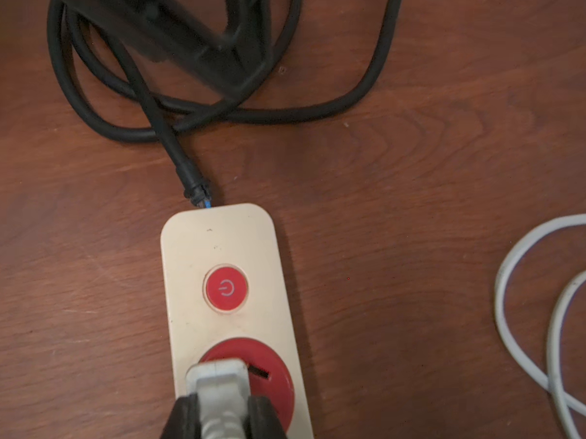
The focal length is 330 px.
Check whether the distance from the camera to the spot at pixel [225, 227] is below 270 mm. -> yes
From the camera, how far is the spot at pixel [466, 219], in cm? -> roughly 18.5 cm
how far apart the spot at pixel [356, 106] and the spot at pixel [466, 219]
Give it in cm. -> roughly 7.7 cm
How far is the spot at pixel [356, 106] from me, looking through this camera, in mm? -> roughly 188 mm
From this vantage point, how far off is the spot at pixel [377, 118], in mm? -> roughly 188 mm
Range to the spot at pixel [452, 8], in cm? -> roughly 22.3 cm
